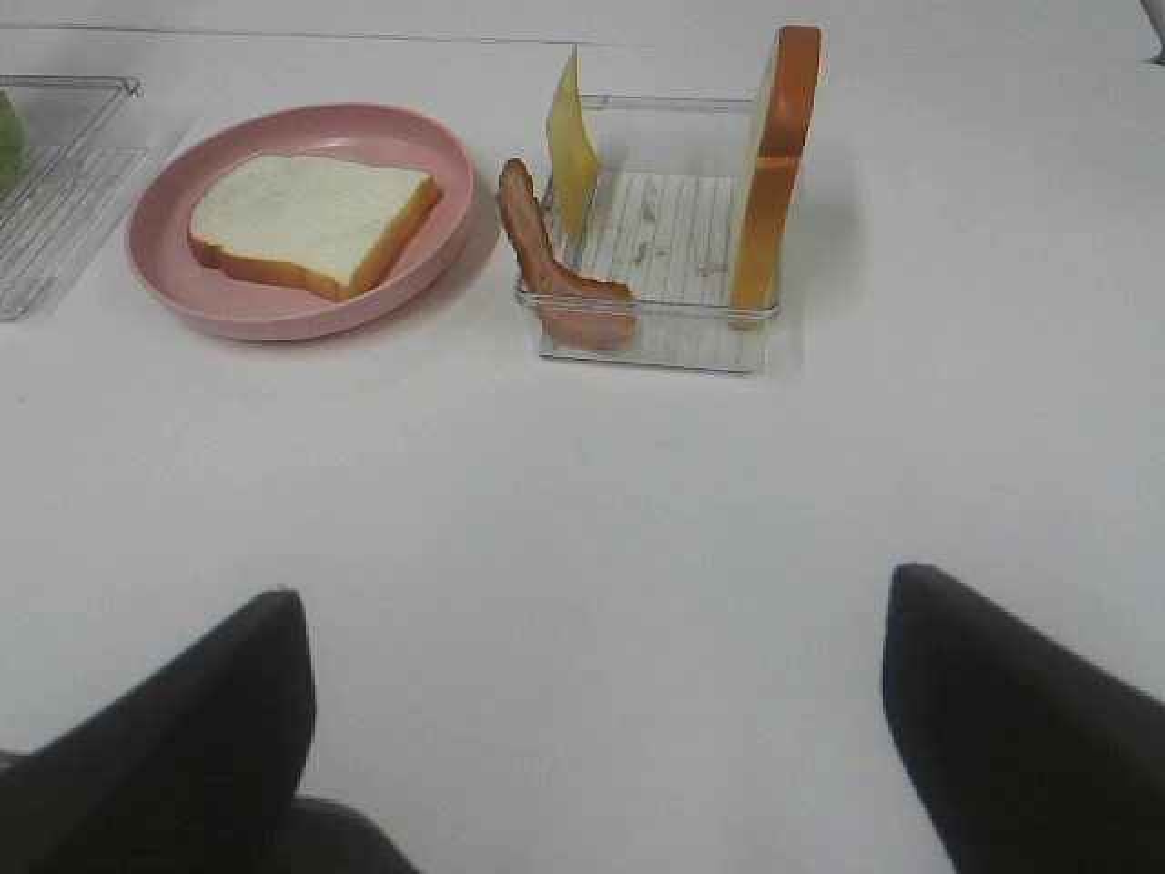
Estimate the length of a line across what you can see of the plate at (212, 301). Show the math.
Real span ≈ 19.9 cm
Edge pixels: (131, 261), (472, 185)
Apparent span = √((472 − 131)² + (261 − 185)²) = 349 px
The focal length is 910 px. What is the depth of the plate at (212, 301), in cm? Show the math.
Distance from the camera = focal length × real span ÷ apparent span = 910 × 19.9 ÷ 349 = 51.9 cm
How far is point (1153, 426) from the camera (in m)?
0.440
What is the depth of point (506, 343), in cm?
49.9
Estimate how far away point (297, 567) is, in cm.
41.4
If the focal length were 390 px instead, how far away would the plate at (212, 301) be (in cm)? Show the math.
Distance from the camera = focal length × real span ÷ apparent span = 390 × 19.9 ÷ 349 = 22.2 cm
